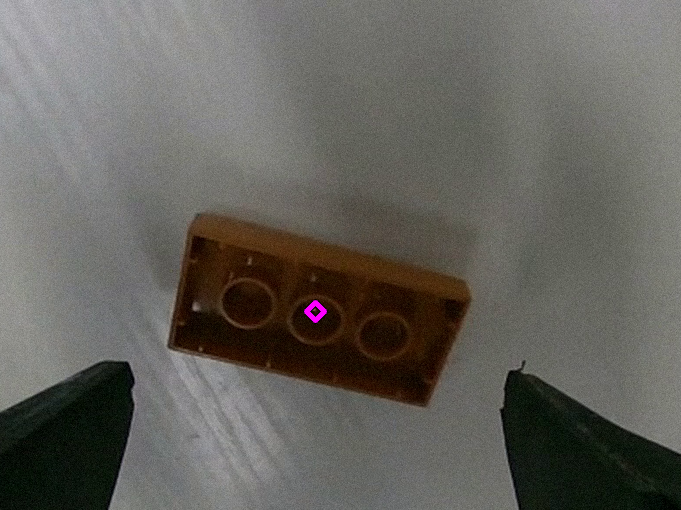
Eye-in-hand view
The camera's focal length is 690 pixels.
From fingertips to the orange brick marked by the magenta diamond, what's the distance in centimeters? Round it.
2 cm
